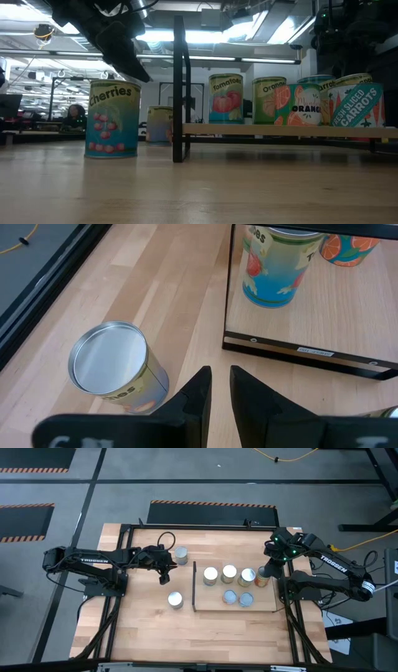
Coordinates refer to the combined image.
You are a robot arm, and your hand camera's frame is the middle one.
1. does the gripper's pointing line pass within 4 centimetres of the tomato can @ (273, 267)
No.
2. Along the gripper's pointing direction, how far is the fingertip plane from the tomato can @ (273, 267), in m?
Around 0.115 metres.
